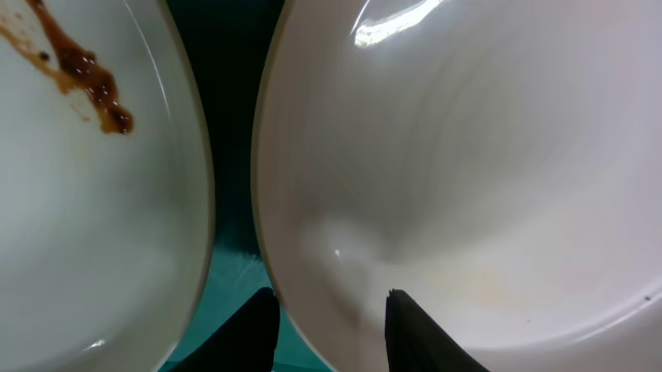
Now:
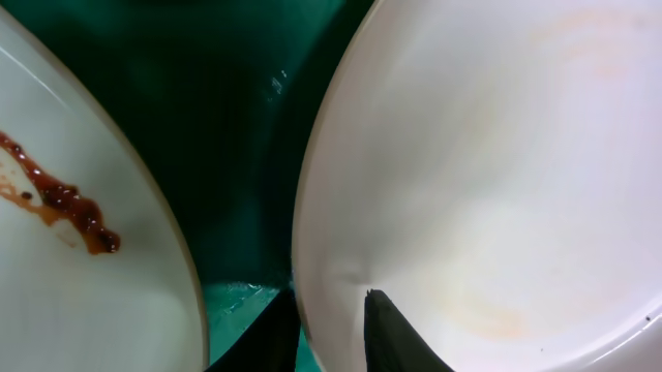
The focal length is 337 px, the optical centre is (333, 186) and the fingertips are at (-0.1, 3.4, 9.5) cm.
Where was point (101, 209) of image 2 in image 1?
[117, 84]
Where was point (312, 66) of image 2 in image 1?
out of view
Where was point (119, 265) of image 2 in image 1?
[130, 149]
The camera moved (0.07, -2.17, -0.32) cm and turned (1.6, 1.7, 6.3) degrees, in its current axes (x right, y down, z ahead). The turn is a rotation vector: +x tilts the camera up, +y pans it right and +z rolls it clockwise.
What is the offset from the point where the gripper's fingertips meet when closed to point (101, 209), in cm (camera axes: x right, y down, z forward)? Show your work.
Same point in image 1: (117, 84)
Lens distortion: small
Without the rotation = (117, 84) rotated by (-1.6, -1.7, -6.3) degrees = (95, 117)
Disparity in y = 117 - 209 = -92 px
Pixels from centre = 117 - 186 = -69 px
Depth = (focal length · move down - pixels from centre · move ahead) / disparity = (337 · (-2.17) - (-69) · (-0.32)) / (-92) = (-731.29 - 22.08) / (-92) = -753.37 / (-92) = 8.2 cm
Right of the camera = (x - centre x) · depth / focal length = (101 - 333) · 8.2 / 337 = -5.6 cm
Down from the camera = (y - centre y) · depth / focal length = (209 - 186) · 8.2 / 337 = 0.6 cm
From the fingertips = (right, down, depth) - fingertips = (-5.6, 0.6, 8.2) - (-0.1, 3.4, 9.5) = (-5.5, -2.8, -1.3) cm
Between the fingers? no
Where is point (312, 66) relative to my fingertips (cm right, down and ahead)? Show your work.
Same point in image 1: out of view, so can't triangulate
Depth by eye ≈ 8.1 cm
Right of the camera = (x - centre x) · depth / focal length = (312 - 333) · 8.1 / 337 = -0.5 cm
Down from the camera = (y - centre y) · depth / focal length = (66 - 186) · 8.1 / 337 = -2.9 cm
From the fingertips = (right, down, depth) - fingertips = (-0.5, -2.9, 8.1) - (-0.1, 3.4, 9.5) = (-0.4, -6.3, -1.4) cm
Between the fingers? no
